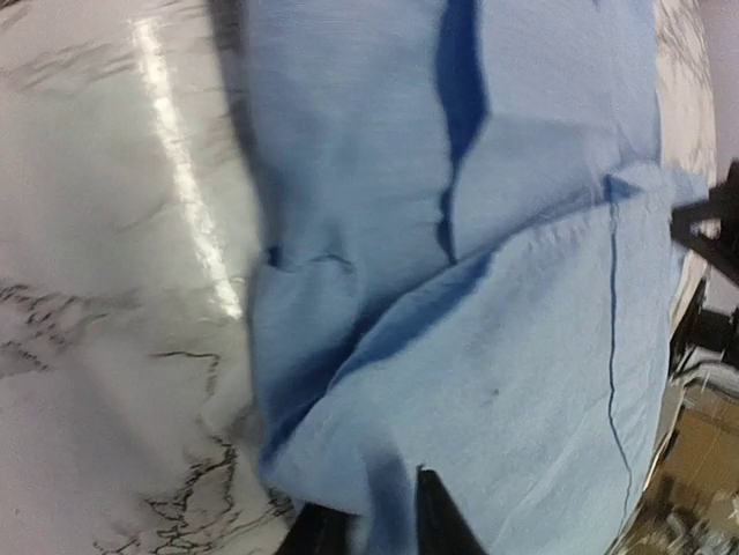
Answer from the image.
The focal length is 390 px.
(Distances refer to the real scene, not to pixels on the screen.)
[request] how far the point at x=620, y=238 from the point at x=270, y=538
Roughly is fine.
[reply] 19 cm
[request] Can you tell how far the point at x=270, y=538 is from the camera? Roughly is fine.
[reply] 11 cm
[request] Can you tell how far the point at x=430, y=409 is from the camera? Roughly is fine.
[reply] 11 cm
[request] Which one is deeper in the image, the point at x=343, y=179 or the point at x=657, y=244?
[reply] The point at x=657, y=244
